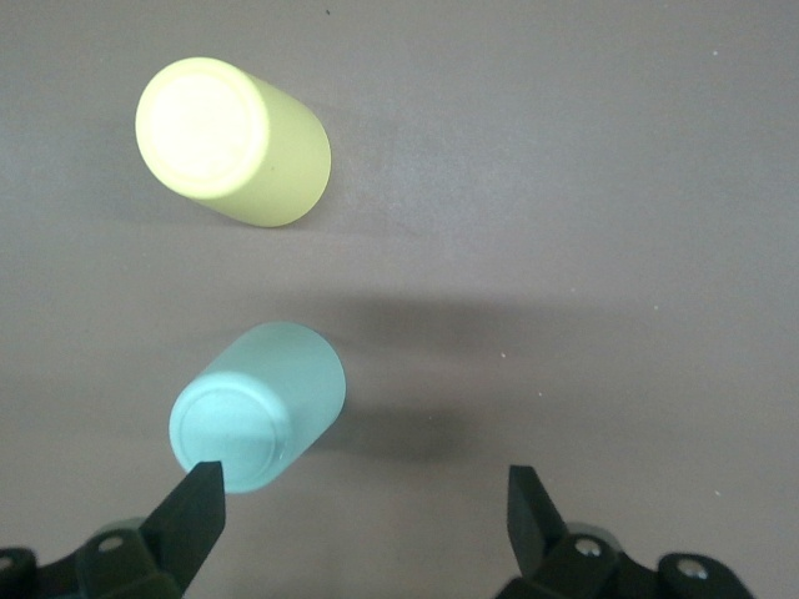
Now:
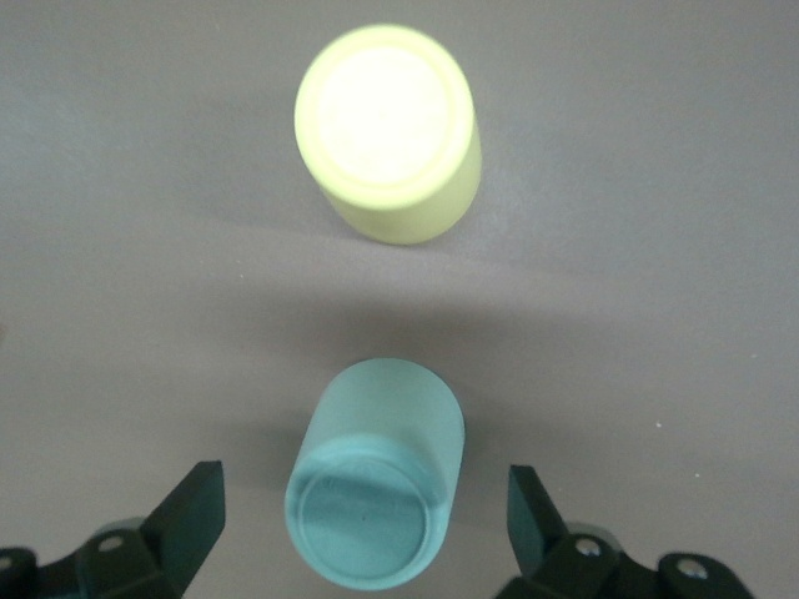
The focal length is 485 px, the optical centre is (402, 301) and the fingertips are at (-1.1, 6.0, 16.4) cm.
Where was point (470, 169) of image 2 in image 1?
[292, 160]
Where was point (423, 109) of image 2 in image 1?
[227, 119]
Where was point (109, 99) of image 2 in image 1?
[20, 129]
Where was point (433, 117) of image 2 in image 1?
[235, 125]
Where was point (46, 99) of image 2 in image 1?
out of view
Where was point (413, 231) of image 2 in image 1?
[268, 214]
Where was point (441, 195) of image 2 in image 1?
[258, 183]
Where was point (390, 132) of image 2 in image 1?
[205, 139]
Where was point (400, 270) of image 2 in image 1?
[276, 247]
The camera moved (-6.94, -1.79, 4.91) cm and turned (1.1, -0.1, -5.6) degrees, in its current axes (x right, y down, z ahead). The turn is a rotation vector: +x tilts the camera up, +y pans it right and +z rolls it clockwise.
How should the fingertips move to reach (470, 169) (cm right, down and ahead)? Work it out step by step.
Same point in image 1: (292, 160)
Lens distortion: small
Without the rotation = (292, 160) rotated by (-1.1, 0.1, 5.6) degrees = (307, 160)
Disparity in x = 307 - 470 = -163 px
Pixels from centre = 307 - 402 = -95 px
Depth = (focal length × move right - pixels from centre × move ahead) / disparity = (485 × (-6.94) - (-95) × 4.91) / (-163) = (-3365.9 - (-466.45)) / (-163) = -2899.45 / (-163) = 17.8 cm
Right of the camera = (x - centre x) × depth / focal length = (470 - 402) × 17.8 / 485 = 2.5 cm
Down from the camera = (y - centre y) × depth / focal length = (169 - 301) × 17.8 / 485 = -4.8 cm
Offset = (right, down, depth) - fingertips = (2.5, -4.8, 17.8) - (-1.1, 6.0, 16.4) = (3.6, -10.8, 1.4) cm
Would the fingertips close on that exact spot? no
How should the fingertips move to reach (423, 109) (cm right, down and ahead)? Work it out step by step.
Same point in image 1: (227, 119)
Lens distortion: small
Without the rotation = (227, 119) rotated by (-1.1, 0.1, 5.6) degrees = (247, 114)
Disparity in x = 247 - 423 = -176 px
Pixels from centre = 247 - 402 = -155 px
Depth = (focal length × move right - pixels from centre × move ahead) / disparity = (485 × (-6.94) - (-155) × 4.91) / (-176) = (-3365.9 - (-761.05)) / (-176) = -2604.85 / (-176) = 14.8 cm
Right of the camera = (x - centre x) × depth / focal length = (423 - 402) × 14.8 / 485 = 0.6 cm
Down from the camera = (y - centre y) × depth / focal length = (109 - 301) × 14.8 / 485 = -5.9 cm
Offset = (right, down, depth) - fingertips = (0.6, -5.9, 14.8) - (-1.1, 6.0, 16.4) = (1.7, -11.9, -1.6) cm
Would the fingertips close on that exact spot? no
